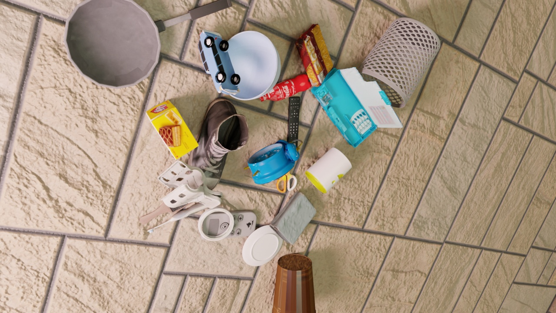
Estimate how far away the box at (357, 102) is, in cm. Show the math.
Opposite edges: (311, 89), (402, 126)
True span across the line of sight: about 26.6 cm
Apparent span = sqrt((402 - 311)^2 + (126 - 89)^2) = 98 px
Focal length: about 400 px
Depth = focal length * true span / apparent span = 400 * 26.6 / 98 = 108.6 cm
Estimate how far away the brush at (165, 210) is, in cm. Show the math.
Opposite edges: (141, 223), (185, 205)
True span across the line of sight: about 11.7 cm
Apparent span = sqrt((185 - 141)^2 + (223 - 205)^2) = 48 px
Depth = focal length * true span / apparent span = 400 * 11.7 / 48 = 97.5 cm
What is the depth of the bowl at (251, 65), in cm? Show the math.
Opposite edges: (252, 30), (252, 99)
True span across the line of sight: about 15.7 cm
Apparent span = 99 - 30 = 69 px
Depth = focal length * true span / apparent span = 400 * 15.7 / 69 = 91.0 cm
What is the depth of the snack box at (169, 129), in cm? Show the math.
Opposite edges: (156, 105), (186, 153)
True span across the line of sight: about 12.7 cm
Apparent span = sqrt((186 - 156)^2 + (153 - 105)^2) = 57 px
Depth = focal length * true span / apparent span = 400 * 12.7 / 57 = 89.1 cm
